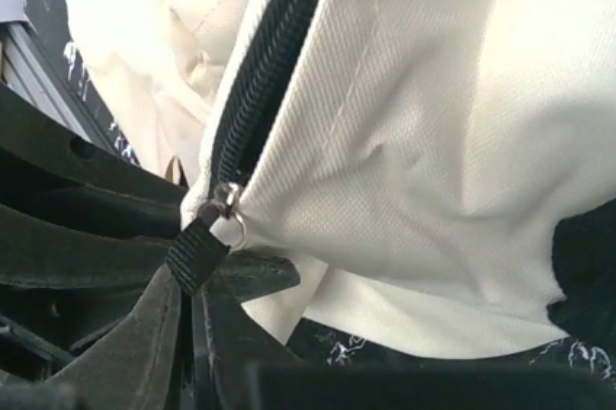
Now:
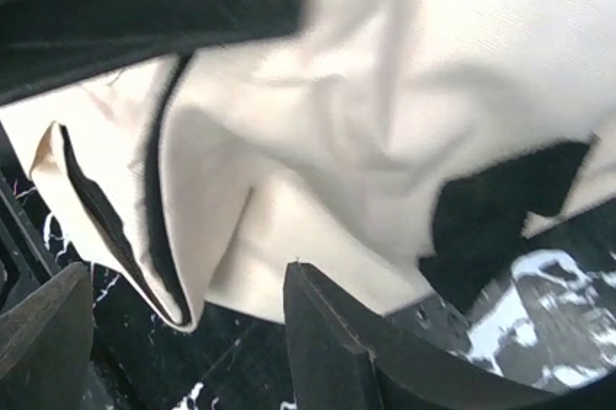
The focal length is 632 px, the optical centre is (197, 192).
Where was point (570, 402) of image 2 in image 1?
on the gripper
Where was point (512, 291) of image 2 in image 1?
out of view
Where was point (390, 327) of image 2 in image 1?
on the gripper
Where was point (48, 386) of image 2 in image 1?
on the gripper
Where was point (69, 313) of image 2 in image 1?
on the gripper
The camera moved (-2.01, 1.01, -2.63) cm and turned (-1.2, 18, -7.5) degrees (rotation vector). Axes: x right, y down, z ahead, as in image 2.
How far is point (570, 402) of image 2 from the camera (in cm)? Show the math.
Same point in image 1: it moves with the camera, so can't triangulate
Depth by eye ≈ 4.1 cm
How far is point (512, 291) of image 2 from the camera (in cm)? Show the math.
Same point in image 1: out of view, so can't triangulate
Depth by eye ≈ 21.9 cm
